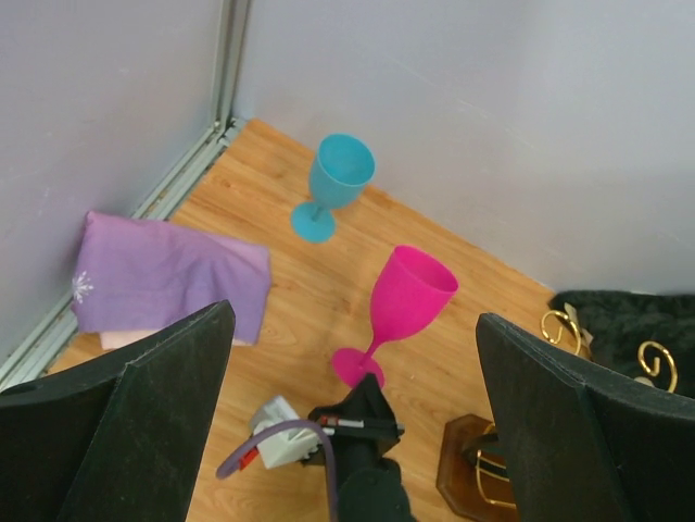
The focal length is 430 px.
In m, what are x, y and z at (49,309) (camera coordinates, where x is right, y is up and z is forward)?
(-0.390, -0.057, 0.536)

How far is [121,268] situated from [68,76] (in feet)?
0.738

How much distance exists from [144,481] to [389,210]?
0.699 metres

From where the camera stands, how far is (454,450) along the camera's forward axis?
0.604 metres

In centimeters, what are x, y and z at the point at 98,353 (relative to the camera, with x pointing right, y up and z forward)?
(-30.7, -10.7, 50.4)

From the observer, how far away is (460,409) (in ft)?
2.122

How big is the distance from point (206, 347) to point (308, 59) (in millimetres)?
588

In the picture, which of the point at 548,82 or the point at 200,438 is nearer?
the point at 200,438

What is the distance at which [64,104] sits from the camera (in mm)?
380

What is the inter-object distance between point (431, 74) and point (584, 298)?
50.8cm

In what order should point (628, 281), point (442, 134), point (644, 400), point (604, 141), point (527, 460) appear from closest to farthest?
point (644, 400), point (527, 460), point (604, 141), point (442, 134), point (628, 281)

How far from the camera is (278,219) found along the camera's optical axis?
0.674m

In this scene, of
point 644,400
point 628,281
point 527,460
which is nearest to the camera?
point 644,400

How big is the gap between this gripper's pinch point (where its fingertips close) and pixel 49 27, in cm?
35.3

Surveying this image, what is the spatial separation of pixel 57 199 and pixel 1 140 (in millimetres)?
115

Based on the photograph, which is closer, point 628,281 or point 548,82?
point 548,82

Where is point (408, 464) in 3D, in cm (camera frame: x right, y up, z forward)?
(7.5, -27.5, 58.1)

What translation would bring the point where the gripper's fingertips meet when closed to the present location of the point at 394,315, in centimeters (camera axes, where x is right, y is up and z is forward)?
(4.4, -3.6, 30.8)

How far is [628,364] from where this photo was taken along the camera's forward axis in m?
0.684

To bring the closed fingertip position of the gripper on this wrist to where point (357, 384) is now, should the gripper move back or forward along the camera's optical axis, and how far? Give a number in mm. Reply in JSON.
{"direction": "forward", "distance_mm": 349}

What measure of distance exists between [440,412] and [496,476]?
4.48 inches

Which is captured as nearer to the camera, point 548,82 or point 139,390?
point 139,390

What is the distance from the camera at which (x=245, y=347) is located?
0.572 meters

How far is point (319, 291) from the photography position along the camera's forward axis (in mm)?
647

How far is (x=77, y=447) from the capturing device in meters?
0.068

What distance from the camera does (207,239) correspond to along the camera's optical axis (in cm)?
57.2

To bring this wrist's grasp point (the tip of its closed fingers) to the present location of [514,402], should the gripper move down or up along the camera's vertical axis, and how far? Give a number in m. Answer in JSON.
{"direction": "down", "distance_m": 0.019}
